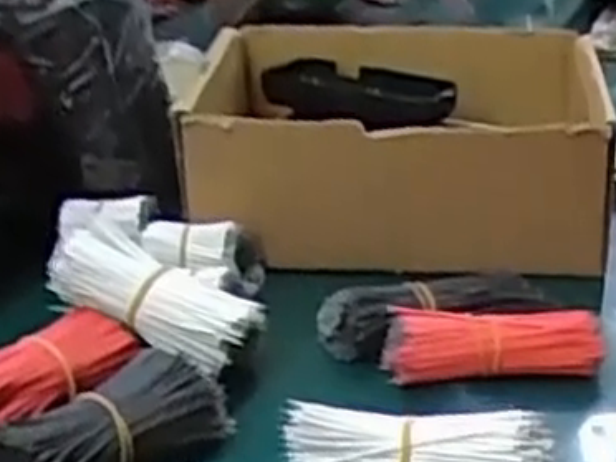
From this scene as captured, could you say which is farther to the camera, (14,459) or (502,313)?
(502,313)

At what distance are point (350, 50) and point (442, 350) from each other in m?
0.292

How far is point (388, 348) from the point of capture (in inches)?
20.66

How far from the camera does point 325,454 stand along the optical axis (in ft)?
1.419

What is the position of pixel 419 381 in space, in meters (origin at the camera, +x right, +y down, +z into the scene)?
(0.048, 0.065, 0.512)

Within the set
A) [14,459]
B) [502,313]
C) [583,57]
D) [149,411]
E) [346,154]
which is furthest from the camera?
[583,57]

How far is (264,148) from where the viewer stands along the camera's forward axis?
2.010ft

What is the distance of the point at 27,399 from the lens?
0.489m

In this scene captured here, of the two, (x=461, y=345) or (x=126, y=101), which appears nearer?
(x=461, y=345)

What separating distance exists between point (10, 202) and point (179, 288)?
0.555ft

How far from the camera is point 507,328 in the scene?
1.692ft

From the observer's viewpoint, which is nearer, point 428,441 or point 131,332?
point 428,441

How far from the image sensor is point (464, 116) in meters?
0.709

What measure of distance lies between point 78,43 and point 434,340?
0.847 ft

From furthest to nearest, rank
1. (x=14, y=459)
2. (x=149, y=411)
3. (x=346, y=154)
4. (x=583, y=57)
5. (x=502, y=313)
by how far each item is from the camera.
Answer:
(x=583, y=57) → (x=346, y=154) → (x=502, y=313) → (x=149, y=411) → (x=14, y=459)

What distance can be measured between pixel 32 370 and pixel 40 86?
202 mm

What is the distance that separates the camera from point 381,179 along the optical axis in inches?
24.02

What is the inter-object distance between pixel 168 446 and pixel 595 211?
26.0 cm

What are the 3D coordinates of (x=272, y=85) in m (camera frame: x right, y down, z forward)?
(-0.021, -0.089, 0.733)

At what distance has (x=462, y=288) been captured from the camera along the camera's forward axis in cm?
54.2

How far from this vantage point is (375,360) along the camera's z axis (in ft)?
1.753

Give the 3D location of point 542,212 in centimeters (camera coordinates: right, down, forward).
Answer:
(12.1, -0.9, 61.1)

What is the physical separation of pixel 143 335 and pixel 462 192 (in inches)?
7.11
